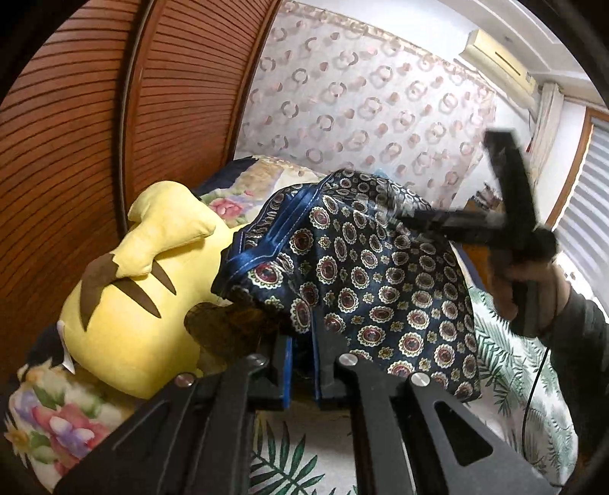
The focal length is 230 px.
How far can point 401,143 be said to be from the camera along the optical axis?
5.575ft

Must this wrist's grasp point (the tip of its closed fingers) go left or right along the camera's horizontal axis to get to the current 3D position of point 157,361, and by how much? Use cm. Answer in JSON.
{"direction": "left", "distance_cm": 15.9}

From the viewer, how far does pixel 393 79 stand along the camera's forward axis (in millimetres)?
1394

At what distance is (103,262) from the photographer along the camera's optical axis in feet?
0.622

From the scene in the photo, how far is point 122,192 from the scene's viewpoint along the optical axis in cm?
43.8

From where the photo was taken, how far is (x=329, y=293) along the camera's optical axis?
5.09 inches

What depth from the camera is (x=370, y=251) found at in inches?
6.48

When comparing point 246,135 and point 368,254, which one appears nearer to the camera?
point 368,254

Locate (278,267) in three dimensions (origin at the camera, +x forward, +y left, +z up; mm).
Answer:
(108, 11, -6)

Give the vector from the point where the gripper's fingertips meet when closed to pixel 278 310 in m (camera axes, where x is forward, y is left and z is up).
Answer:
(-0.035, 0.010, 0.011)

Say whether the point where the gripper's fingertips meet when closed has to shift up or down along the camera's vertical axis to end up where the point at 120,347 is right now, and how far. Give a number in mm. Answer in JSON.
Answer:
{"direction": "down", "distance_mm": 61}

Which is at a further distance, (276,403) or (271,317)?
(271,317)

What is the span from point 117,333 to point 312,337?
21.7 centimetres

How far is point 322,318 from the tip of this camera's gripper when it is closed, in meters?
0.030

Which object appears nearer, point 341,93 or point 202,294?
point 202,294

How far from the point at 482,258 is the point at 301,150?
1786 mm

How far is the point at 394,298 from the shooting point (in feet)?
0.494

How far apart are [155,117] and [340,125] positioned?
1.607 m

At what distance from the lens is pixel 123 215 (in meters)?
0.472

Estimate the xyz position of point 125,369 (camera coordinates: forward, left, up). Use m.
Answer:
(0.170, 0.185, -0.121)

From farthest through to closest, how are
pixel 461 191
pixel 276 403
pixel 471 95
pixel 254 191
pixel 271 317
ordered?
pixel 461 191, pixel 471 95, pixel 254 191, pixel 271 317, pixel 276 403

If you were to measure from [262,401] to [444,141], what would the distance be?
7.276 feet

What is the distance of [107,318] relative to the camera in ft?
0.574

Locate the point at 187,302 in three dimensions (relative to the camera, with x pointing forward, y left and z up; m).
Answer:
(0.293, 0.159, -0.067)

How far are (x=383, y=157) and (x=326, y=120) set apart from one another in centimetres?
57.5

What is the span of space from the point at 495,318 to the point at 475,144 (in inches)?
82.41

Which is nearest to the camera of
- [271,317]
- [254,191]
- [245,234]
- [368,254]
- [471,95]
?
[271,317]
